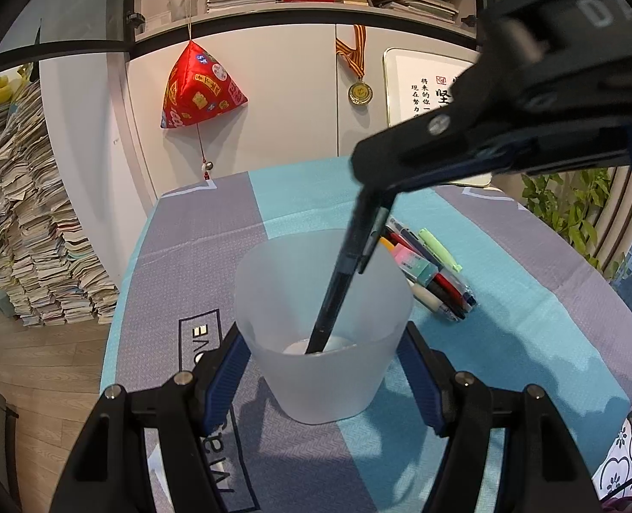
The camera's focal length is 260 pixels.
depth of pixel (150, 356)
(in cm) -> about 17.4 centimetres
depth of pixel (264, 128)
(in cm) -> about 59.3 centimetres
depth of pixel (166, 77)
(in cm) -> about 43.2 centimetres
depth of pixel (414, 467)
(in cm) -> about 10.9 centimetres
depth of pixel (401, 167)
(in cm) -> about 6.7 centimetres
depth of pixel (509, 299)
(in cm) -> about 20.0 centimetres
